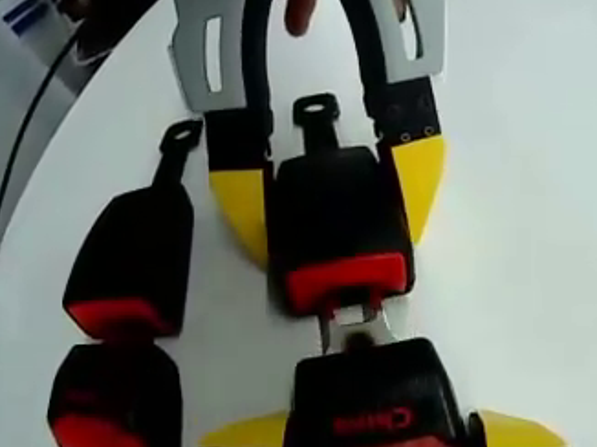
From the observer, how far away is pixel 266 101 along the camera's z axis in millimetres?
138

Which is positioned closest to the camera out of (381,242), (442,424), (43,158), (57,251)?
(442,424)

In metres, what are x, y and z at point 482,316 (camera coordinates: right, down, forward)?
(0.071, 0.036, 0.135)

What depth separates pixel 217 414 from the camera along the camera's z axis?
13.1 cm

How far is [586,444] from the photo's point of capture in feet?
0.302

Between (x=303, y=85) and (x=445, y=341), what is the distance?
0.674ft

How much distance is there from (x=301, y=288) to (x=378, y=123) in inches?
2.61

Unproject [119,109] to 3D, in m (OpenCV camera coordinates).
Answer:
(-0.162, -0.101, 0.309)

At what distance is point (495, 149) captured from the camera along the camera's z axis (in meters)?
0.195

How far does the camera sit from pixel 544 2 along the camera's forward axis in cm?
36.6

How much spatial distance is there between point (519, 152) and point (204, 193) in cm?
17.7

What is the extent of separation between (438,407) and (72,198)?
25.4 cm

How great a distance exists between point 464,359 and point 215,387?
95mm

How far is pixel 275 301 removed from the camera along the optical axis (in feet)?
0.519

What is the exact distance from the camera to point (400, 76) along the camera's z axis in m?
0.128

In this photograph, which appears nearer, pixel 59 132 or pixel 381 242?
pixel 381 242

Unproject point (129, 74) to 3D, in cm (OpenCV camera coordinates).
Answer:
(-18.5, -15.7, 36.2)

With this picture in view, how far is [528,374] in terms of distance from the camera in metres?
0.116

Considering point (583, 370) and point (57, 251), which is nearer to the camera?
point (583, 370)

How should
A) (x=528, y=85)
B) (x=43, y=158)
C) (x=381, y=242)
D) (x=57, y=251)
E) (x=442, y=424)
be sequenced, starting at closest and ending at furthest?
(x=442, y=424), (x=381, y=242), (x=57, y=251), (x=528, y=85), (x=43, y=158)

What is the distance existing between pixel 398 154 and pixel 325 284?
0.055 m

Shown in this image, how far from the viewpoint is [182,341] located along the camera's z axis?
15.4 cm
